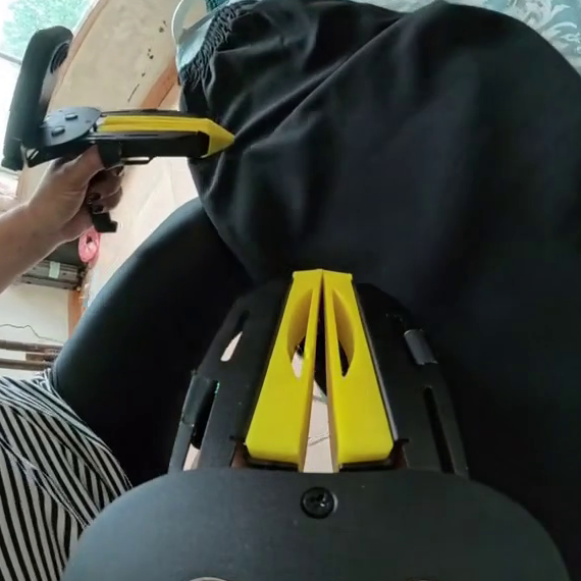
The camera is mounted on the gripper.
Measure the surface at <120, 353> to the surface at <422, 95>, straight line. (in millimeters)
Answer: 439 mm
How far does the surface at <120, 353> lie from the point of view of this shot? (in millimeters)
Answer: 335 mm
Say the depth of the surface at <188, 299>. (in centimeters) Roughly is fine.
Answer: 36 cm
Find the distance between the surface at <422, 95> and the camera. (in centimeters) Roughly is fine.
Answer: 19 cm
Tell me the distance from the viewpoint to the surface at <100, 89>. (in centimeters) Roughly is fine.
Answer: 220 cm
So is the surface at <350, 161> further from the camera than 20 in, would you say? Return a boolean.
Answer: false
